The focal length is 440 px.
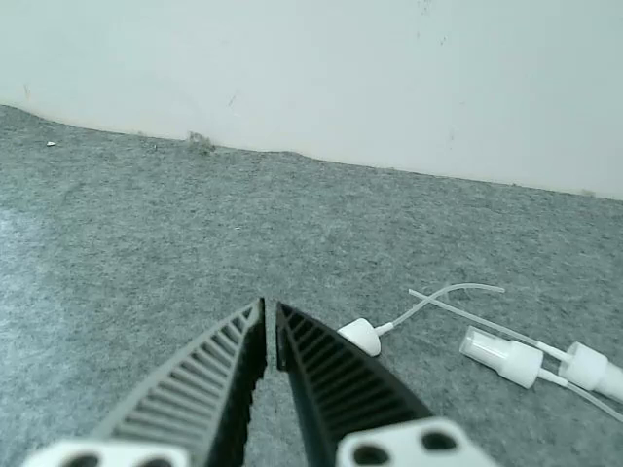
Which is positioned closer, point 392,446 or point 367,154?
point 392,446

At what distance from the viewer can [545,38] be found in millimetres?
428

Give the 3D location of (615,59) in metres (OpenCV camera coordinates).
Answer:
(0.305, -0.166, 0.428)

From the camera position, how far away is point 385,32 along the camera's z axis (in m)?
0.450

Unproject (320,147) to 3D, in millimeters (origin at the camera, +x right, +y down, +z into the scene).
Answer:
(23, -105, 560)

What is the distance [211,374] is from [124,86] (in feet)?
1.747

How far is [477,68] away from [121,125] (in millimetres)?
438

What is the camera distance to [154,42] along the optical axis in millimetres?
498

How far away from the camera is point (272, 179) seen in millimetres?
503

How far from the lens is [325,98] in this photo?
1.685ft

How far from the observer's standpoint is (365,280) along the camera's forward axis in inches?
15.84

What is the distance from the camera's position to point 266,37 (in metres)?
0.475

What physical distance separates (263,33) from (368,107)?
14.1 cm

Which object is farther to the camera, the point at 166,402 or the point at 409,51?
the point at 409,51

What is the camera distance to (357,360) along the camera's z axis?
101mm

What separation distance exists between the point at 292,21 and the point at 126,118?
25.7 centimetres

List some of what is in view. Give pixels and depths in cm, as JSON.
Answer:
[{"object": "plain pale wall", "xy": [322, 67], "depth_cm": 48.7}]
